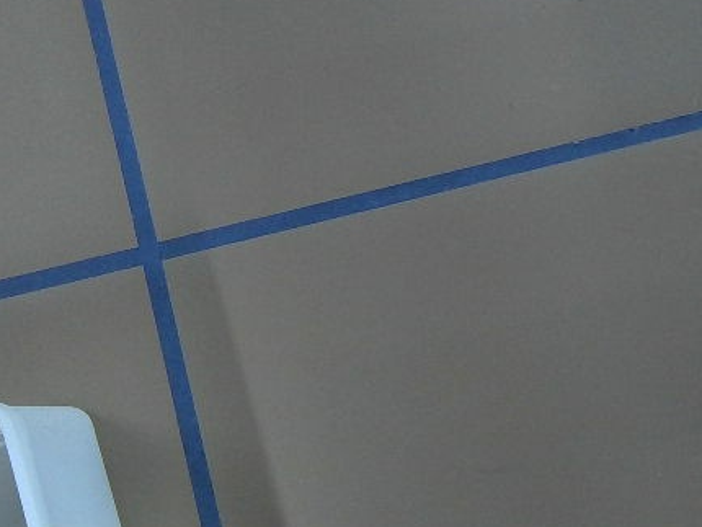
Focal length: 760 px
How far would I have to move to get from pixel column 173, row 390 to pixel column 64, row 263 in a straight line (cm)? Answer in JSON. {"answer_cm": 8.7}
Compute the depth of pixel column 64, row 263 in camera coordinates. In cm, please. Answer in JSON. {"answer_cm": 40.2}
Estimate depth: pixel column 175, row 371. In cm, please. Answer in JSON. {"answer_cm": 39.5}
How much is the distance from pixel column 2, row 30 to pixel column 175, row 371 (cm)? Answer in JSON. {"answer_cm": 20.4}
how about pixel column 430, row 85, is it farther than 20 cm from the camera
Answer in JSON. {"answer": true}
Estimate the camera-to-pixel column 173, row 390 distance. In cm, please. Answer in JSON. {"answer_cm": 39.4}
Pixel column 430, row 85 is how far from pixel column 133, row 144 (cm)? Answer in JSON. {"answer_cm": 16.0}
